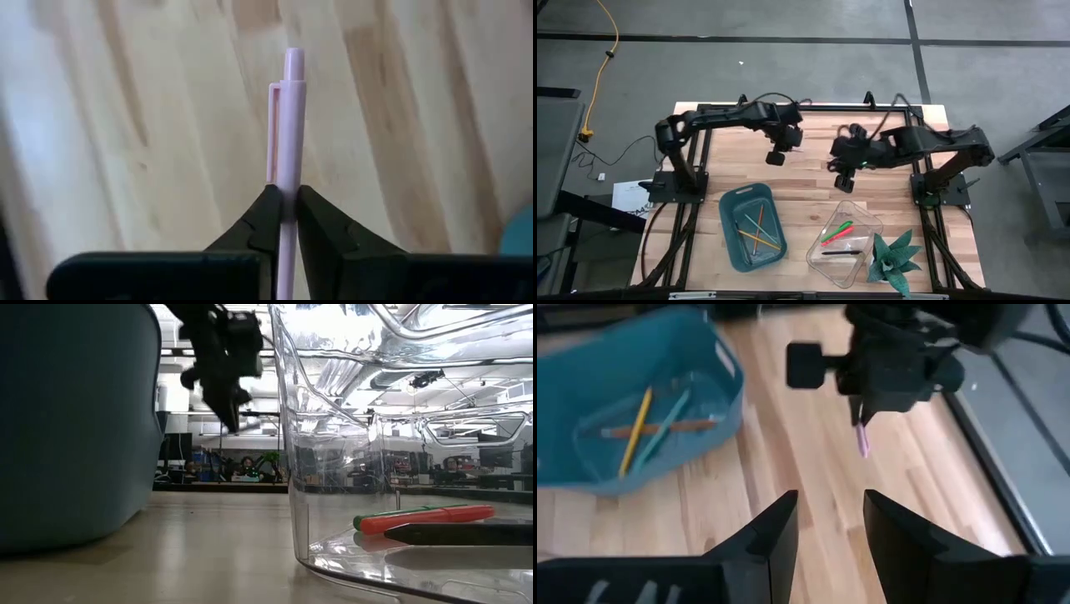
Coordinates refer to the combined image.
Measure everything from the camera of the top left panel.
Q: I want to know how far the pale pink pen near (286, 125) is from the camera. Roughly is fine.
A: 0.10 m
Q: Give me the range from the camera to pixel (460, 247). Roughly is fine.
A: 0.21 m
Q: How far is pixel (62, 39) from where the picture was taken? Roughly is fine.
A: 0.23 m
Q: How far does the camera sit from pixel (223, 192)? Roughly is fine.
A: 0.22 m
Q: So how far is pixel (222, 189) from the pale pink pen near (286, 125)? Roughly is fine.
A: 0.14 m
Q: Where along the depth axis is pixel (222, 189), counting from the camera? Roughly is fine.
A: 0.22 m
